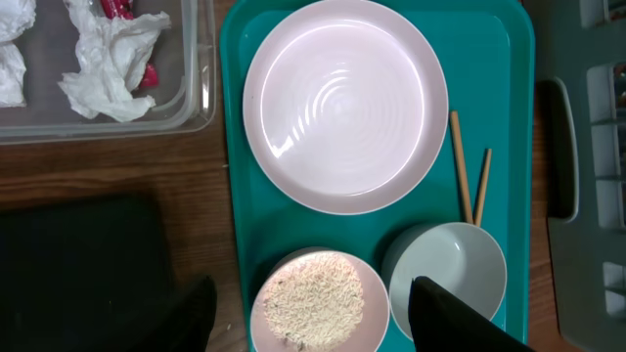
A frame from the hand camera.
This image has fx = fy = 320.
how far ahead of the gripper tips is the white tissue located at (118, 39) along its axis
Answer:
15.7 centimetres
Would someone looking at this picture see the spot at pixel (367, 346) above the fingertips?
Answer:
no
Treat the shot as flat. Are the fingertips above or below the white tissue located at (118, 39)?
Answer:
below
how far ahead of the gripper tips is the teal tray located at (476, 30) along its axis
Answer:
27.7 centimetres
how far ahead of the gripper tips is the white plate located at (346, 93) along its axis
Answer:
22.4 centimetres
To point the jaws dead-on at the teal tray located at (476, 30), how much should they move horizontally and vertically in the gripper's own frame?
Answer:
16.2 centimetres right and 6.5 centimetres up
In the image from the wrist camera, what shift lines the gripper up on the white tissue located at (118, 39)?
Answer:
13.0 centimetres left and 6.2 centimetres up
